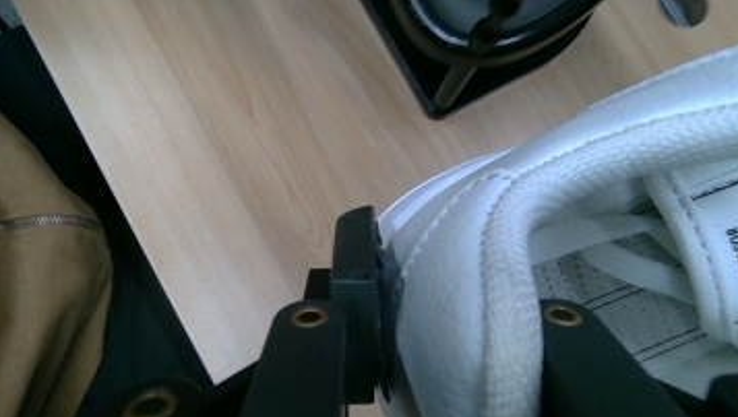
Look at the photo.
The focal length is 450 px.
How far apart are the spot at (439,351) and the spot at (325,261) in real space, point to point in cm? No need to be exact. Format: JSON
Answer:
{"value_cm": 28}
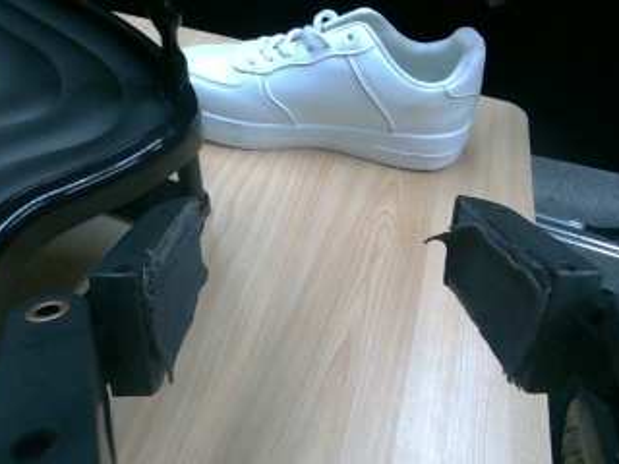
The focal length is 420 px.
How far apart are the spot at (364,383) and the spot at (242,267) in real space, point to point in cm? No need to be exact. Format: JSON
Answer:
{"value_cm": 11}
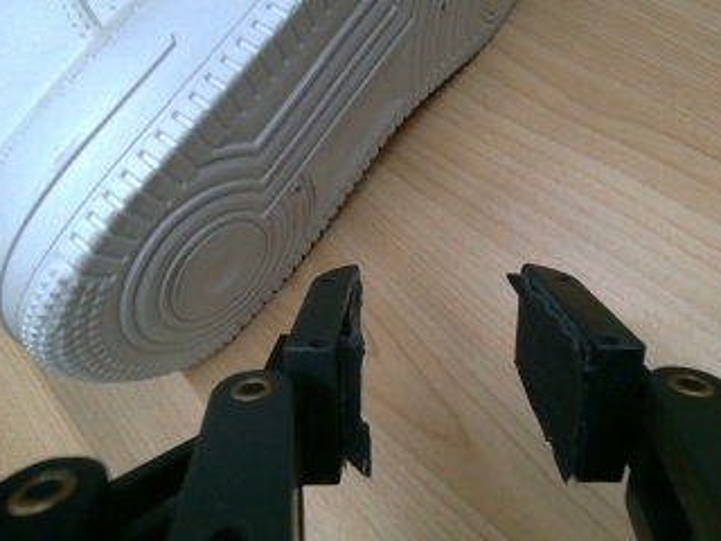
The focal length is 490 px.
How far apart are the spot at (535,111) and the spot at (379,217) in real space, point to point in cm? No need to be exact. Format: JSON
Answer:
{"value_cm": 7}
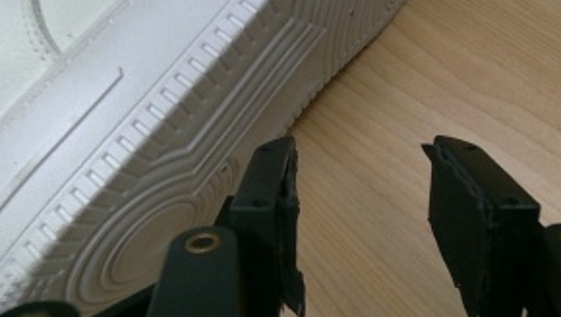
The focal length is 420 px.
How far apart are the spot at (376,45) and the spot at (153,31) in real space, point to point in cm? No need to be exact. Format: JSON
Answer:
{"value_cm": 12}
